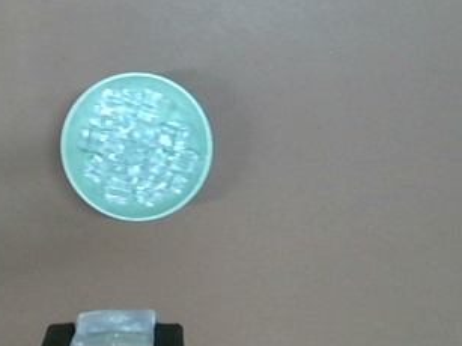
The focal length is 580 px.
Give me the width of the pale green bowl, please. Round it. Roughly 5 in.
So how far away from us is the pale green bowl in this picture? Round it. Roughly 22 in.
